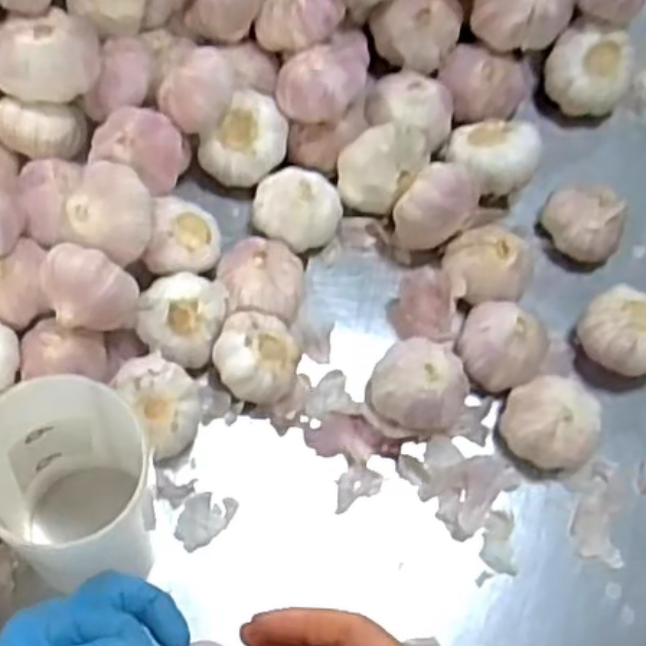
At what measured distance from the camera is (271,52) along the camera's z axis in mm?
646

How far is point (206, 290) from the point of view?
1.759 feet

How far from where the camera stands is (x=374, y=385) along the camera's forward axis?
556 mm

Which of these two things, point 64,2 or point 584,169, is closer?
point 64,2

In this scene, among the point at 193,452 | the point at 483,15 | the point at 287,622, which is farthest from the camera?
the point at 483,15

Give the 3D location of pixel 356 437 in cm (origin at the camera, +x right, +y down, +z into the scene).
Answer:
(2.0, 7.4, 54.9)

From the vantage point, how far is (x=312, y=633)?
1.295 feet

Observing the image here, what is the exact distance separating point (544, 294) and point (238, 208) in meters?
0.219

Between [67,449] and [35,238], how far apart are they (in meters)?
0.154

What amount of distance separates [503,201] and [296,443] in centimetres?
24.4

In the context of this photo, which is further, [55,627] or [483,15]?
[483,15]

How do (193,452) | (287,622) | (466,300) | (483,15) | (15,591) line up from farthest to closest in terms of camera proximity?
(483,15) → (466,300) → (193,452) → (15,591) → (287,622)

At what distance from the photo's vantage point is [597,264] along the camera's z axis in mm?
639

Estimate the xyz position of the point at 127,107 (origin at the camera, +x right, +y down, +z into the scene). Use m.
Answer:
(-0.129, -0.138, 0.575)

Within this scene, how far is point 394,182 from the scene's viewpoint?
0.598m

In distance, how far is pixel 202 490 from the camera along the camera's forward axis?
20.75 inches

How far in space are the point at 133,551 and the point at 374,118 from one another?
13.31 inches

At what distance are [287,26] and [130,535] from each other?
0.357 metres

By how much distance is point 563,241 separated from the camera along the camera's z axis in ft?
2.045

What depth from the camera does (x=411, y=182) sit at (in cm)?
59.9

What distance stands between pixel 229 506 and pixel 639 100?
17.30 inches

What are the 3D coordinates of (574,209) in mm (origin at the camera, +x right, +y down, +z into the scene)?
(163, -71, 615)

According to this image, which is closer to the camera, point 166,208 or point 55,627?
point 55,627
